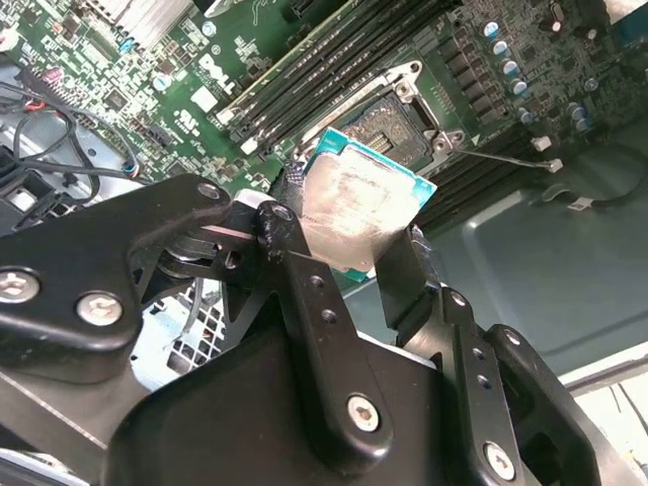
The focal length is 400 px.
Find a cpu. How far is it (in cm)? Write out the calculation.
Position in the image: (357, 207)
Edges: (304, 180), (395, 232)
Apparent span = √((395 - 304)² + (232 - 180)²) = 105 px
Actual span ≈ 3.8 cm
Depth = focal length · actual span / apparent span = 400 · 3.8 / 105 = 14.5 cm
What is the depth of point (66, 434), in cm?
5.5
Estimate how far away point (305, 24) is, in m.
0.231
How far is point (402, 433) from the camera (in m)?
0.071
